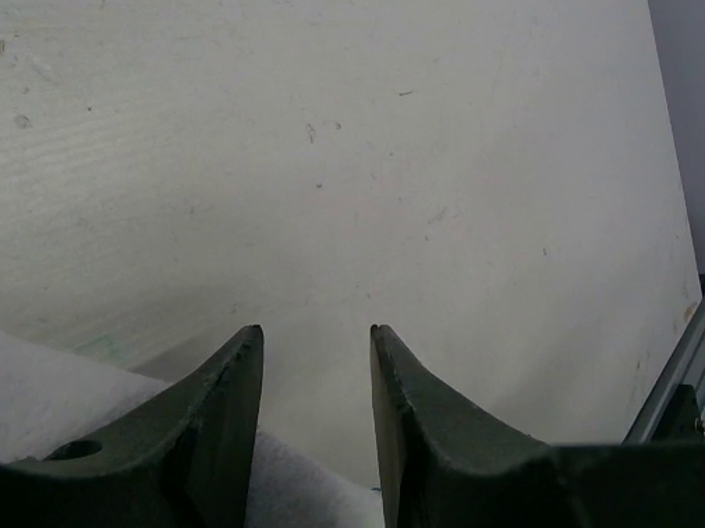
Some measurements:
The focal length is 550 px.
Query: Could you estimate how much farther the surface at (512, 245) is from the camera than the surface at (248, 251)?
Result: 11.9 cm
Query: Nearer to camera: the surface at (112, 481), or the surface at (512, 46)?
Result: The surface at (112, 481)
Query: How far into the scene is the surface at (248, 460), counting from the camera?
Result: 12.3 cm
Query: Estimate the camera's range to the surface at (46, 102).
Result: 13.9 cm
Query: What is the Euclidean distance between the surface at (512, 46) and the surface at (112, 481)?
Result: 32.2 cm
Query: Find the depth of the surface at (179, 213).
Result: 16.4 cm
